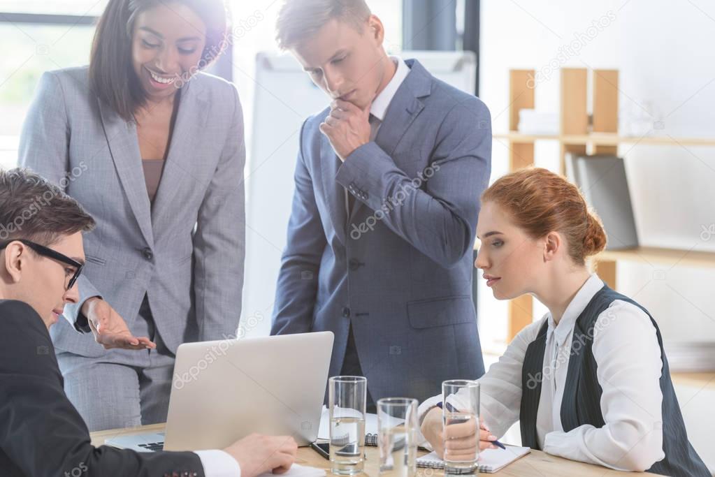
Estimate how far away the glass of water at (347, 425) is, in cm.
251.3
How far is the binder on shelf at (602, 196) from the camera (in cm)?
429.6
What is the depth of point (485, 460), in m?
2.61
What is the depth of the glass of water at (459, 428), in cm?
249.2
